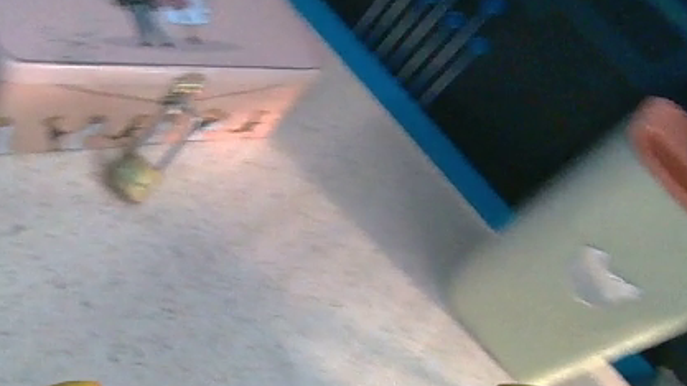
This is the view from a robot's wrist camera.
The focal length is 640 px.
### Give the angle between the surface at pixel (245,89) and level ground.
88°

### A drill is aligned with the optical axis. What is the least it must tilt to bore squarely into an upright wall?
39°

